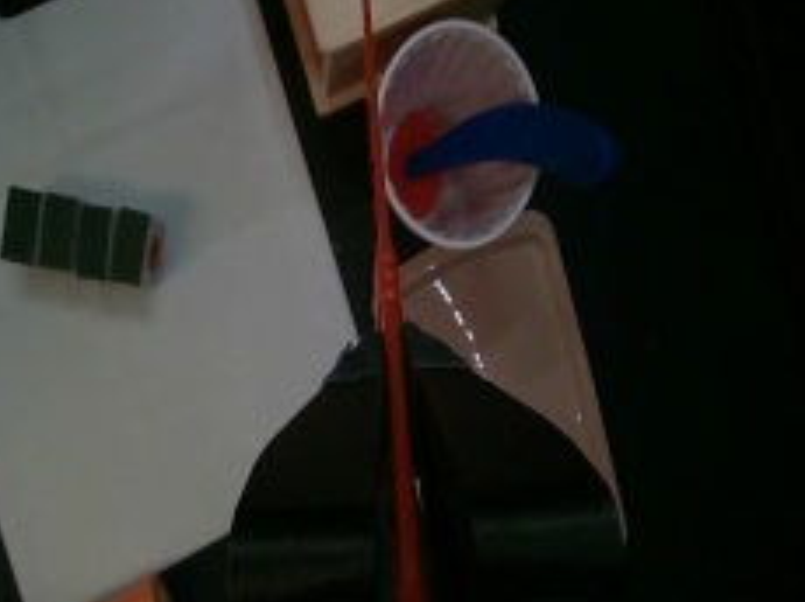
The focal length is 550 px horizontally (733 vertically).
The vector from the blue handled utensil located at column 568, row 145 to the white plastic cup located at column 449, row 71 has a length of 4.0 inches.
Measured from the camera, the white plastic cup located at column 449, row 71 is 14.2 inches away.
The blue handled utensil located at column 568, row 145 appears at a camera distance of 11.4 inches.
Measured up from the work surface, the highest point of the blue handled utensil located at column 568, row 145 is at 6.3 inches.
